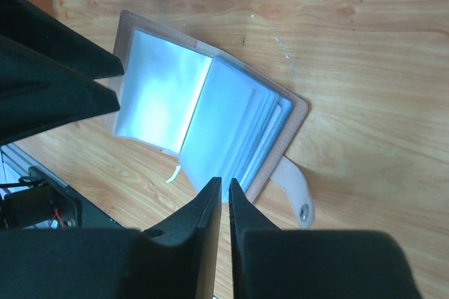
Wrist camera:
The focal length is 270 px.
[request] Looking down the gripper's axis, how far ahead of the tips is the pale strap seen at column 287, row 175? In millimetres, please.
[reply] The forward distance from the fingertips along the tool axis to the pale strap seen at column 287, row 175 is 28 mm.
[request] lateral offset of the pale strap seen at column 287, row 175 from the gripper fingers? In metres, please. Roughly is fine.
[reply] The left-right offset of the pale strap seen at column 287, row 175 with respect to the end effector is 0.04 m to the right.
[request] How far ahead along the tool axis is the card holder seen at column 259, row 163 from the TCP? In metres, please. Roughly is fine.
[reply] The remaining forward travel before the fingers are even with the card holder seen at column 259, row 163 is 0.04 m.
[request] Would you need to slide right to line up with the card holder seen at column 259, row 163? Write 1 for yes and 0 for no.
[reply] 1
